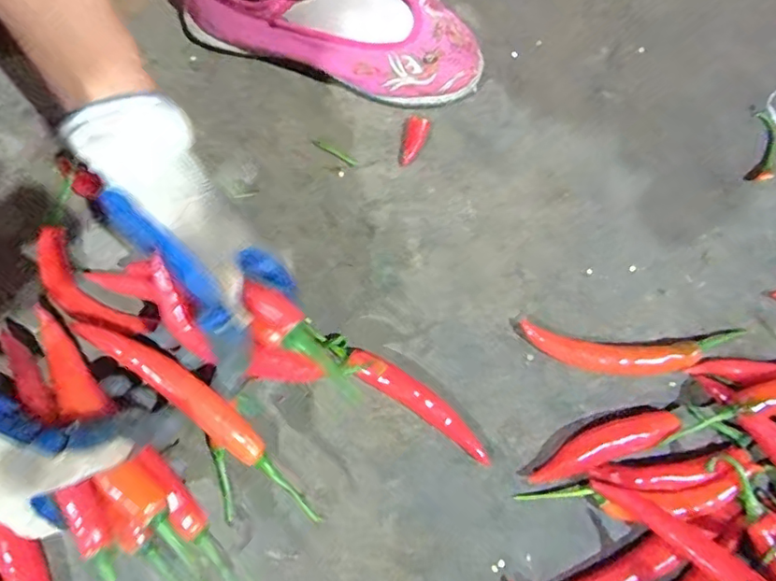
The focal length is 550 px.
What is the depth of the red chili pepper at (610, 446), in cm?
36.2
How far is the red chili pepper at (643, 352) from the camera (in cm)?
38.0
